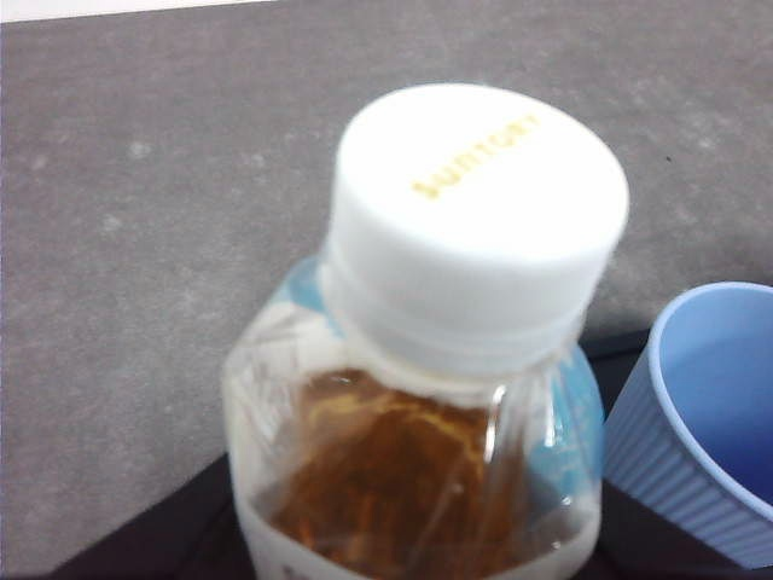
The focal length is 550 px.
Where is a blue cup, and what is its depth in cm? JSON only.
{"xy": [707, 492], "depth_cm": 15.0}
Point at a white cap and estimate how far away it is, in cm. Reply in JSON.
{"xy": [481, 202], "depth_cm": 25.3}
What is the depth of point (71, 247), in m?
0.323
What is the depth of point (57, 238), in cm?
32.7
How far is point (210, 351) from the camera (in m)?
0.286
